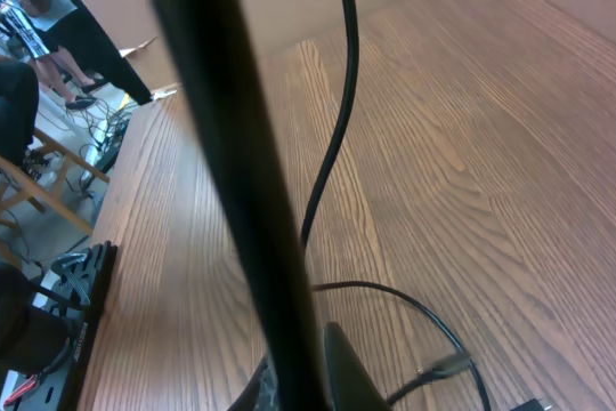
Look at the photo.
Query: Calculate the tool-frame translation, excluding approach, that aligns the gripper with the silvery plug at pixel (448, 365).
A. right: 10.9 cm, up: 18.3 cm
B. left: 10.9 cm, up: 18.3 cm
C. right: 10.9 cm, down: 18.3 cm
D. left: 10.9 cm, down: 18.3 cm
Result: C.
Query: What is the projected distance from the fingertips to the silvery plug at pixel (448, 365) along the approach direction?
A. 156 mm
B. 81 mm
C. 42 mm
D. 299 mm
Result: A.
